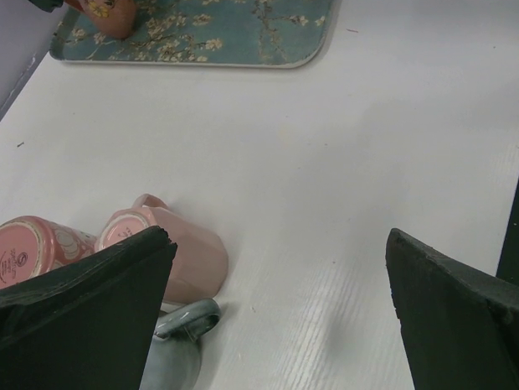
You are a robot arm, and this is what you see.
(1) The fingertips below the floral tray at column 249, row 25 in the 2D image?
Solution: yes
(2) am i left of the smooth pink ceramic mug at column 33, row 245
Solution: no
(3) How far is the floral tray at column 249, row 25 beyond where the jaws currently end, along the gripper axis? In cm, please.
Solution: 39.8 centimetres
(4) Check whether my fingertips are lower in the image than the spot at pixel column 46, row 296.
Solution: no
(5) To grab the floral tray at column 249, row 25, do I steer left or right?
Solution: left
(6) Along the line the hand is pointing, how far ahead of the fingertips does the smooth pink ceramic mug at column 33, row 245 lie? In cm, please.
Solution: 7.4 centimetres
